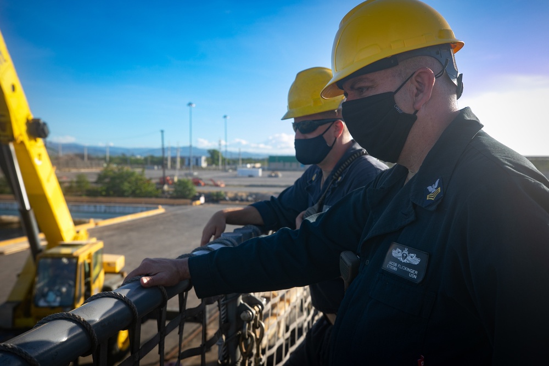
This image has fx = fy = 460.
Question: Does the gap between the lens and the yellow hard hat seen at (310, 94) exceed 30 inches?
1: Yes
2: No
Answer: 1

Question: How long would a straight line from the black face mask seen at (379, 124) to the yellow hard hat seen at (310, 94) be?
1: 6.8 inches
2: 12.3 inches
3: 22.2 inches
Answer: 3

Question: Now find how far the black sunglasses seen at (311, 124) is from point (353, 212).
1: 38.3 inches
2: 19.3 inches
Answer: 2

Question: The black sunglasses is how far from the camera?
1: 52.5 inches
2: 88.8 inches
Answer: 1

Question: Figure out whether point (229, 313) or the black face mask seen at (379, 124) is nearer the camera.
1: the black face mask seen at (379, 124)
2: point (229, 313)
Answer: 1

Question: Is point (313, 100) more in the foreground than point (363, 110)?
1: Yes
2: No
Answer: 2

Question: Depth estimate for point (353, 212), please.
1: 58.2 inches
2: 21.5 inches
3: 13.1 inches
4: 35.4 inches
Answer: 4

